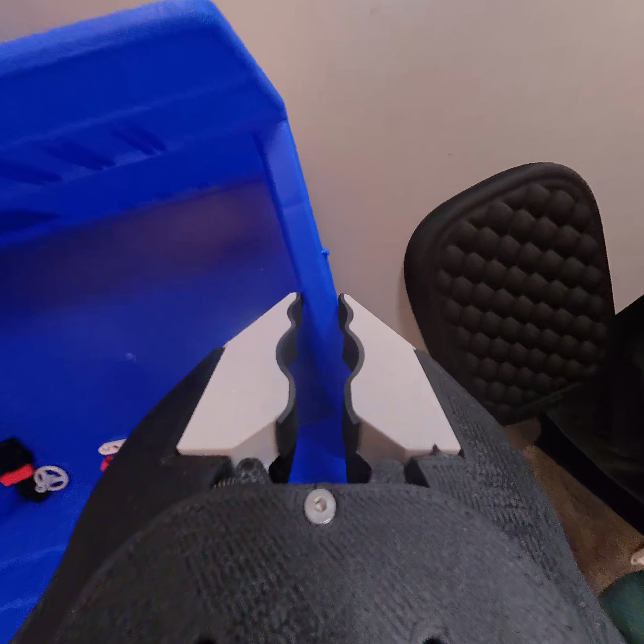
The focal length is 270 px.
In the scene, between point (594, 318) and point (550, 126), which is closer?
point (550, 126)

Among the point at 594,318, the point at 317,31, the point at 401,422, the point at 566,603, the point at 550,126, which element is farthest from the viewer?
the point at 594,318

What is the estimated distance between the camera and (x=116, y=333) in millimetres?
186

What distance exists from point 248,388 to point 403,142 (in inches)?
6.75

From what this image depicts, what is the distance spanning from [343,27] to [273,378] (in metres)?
0.191

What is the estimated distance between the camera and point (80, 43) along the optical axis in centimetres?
6.3

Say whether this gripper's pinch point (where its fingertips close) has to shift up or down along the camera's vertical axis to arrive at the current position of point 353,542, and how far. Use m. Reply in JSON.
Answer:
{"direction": "down", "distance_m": 0.052}

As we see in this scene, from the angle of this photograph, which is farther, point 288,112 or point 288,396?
point 288,112

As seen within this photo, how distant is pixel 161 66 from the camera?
73 millimetres

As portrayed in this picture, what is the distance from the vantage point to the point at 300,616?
1.52 inches

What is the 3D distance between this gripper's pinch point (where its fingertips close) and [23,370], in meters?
0.219

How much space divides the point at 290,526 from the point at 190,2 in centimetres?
11.4

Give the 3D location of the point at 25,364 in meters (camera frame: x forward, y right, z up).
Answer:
(0.189, -0.208, -0.030)

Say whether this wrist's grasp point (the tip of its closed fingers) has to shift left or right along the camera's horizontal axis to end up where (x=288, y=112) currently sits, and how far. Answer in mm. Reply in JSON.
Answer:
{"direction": "left", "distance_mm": 19}

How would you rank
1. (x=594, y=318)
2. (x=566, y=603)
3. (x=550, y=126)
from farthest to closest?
(x=594, y=318) > (x=550, y=126) > (x=566, y=603)

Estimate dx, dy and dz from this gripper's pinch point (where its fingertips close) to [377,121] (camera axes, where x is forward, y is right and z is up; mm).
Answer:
(9, 33, 105)

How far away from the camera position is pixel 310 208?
12.8cm

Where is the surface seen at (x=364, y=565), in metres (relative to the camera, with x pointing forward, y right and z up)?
(0.043, 0.007, -0.039)

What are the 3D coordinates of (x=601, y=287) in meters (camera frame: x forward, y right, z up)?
(0.183, 0.190, 0.023)

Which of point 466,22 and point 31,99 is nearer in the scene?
point 31,99

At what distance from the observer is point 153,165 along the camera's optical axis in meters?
0.123

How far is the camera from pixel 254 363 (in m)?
0.088

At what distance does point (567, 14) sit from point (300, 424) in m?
0.306

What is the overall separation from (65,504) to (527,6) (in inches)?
18.00

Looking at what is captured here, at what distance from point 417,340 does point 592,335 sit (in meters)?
0.122

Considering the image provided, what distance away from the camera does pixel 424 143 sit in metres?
0.167

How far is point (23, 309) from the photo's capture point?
0.583 feet
